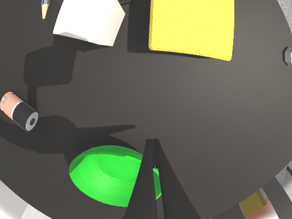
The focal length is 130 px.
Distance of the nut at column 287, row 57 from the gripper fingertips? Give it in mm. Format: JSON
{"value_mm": 231}

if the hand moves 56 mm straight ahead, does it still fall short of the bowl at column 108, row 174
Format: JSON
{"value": false}

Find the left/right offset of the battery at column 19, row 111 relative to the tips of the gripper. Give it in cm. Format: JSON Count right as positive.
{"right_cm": -17}

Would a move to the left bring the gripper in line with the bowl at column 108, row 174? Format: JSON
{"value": true}

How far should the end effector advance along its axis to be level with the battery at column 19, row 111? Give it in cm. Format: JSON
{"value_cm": 1}

